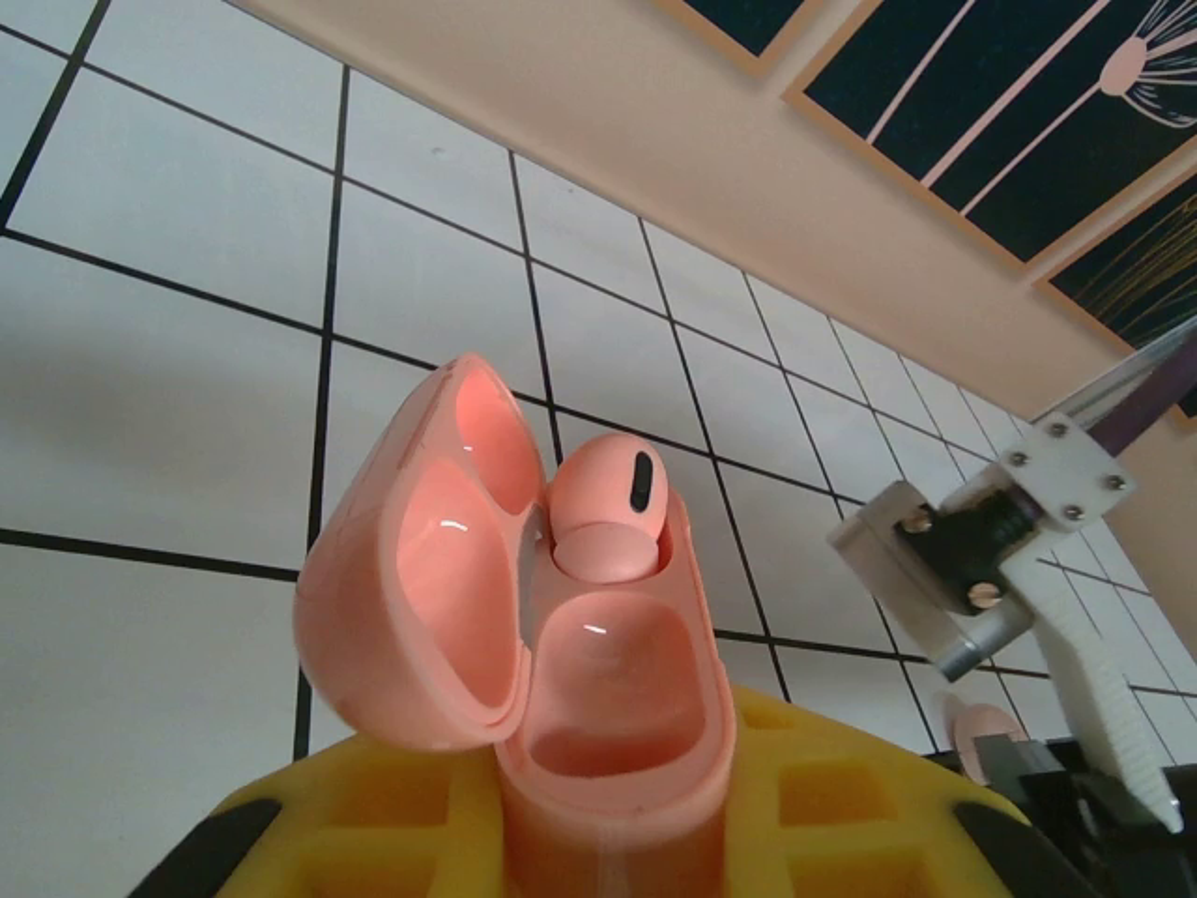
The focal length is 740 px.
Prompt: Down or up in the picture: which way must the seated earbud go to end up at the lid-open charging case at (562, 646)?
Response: down

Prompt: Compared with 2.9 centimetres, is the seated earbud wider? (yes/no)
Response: no

